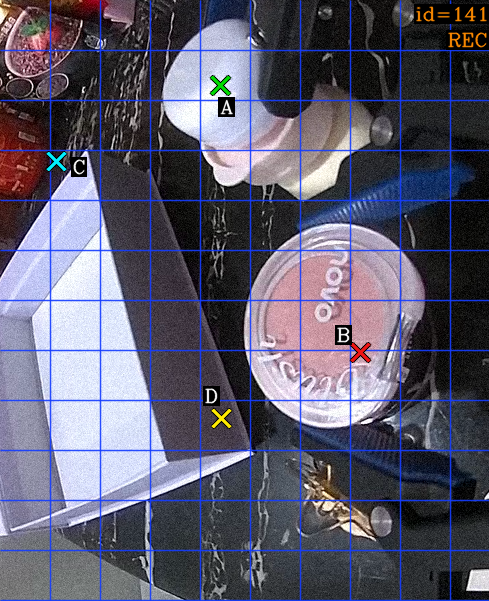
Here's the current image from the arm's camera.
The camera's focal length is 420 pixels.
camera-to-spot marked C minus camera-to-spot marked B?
Just about 34.7 cm.
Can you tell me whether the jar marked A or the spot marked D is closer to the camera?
I'd say the jar marked A.
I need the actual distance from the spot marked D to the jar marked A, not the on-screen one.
Roughly 16.1 cm in a straight line.
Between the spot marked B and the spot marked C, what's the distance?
About 46.8 cm.
